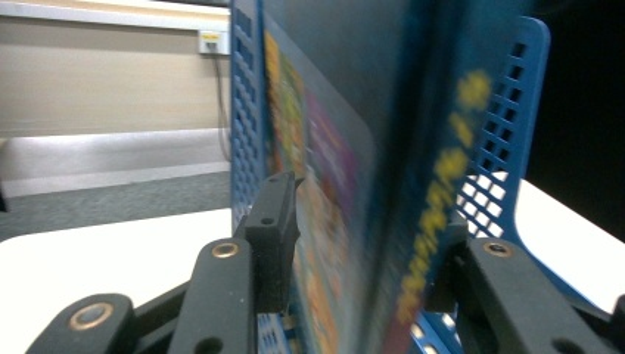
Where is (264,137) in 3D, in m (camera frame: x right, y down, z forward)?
(-0.029, -0.024, 0.198)

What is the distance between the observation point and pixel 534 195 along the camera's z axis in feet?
1.870

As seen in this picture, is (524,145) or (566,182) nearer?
(524,145)

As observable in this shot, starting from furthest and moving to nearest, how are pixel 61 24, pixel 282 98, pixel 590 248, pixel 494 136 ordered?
1. pixel 61 24
2. pixel 590 248
3. pixel 494 136
4. pixel 282 98

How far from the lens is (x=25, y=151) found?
5.060ft

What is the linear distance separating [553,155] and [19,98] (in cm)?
199.8

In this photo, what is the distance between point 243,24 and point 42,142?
194.3 cm

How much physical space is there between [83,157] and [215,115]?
73.1cm

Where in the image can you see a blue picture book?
(347, 192)

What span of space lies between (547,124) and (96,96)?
176.5cm

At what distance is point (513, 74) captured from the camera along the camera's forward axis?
0.299 m

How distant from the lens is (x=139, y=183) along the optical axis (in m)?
1.475

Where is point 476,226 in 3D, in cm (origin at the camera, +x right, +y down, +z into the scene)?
(18.2, 5.5, 34.9)

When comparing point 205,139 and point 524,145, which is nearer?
point 524,145

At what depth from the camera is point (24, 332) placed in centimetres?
26.1

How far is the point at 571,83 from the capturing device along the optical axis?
115.5 cm

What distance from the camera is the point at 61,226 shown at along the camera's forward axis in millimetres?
1202

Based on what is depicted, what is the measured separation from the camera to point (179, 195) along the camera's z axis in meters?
1.451
